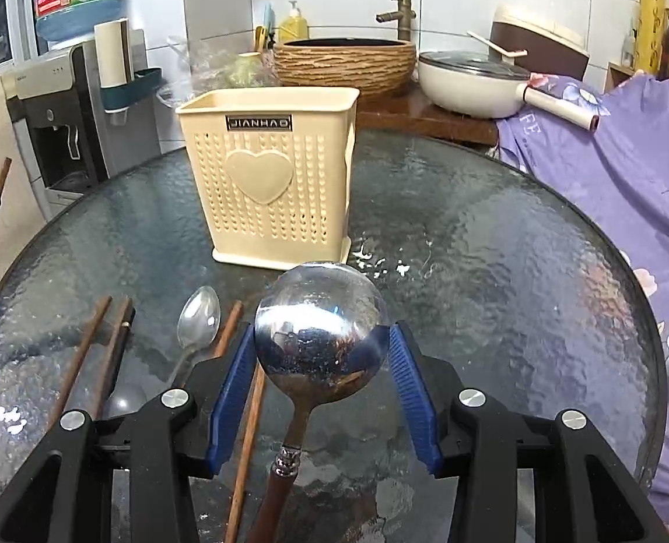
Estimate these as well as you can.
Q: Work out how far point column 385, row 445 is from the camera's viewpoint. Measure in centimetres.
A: about 21.0 centimetres
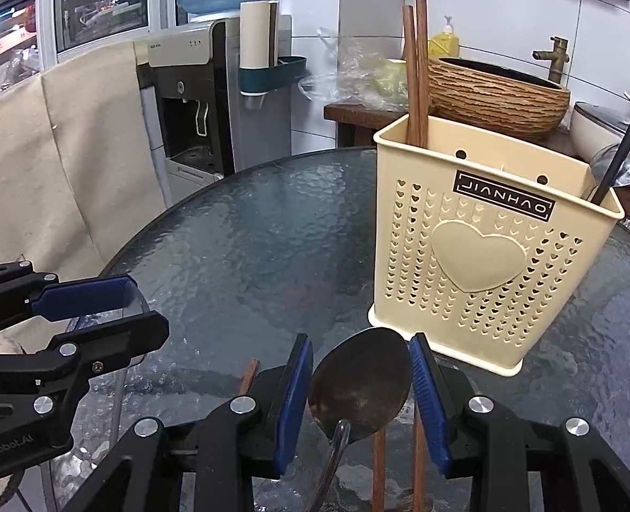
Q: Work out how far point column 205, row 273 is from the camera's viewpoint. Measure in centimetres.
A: about 32.8 centimetres
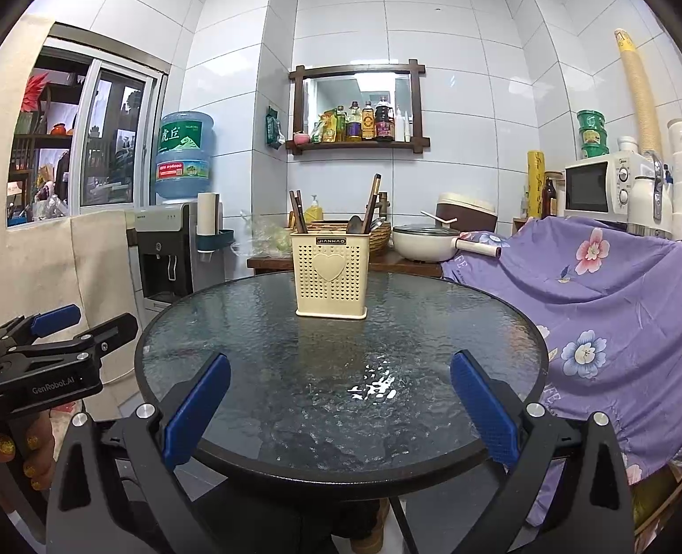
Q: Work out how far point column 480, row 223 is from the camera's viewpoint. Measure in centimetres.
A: about 111.5 centimetres
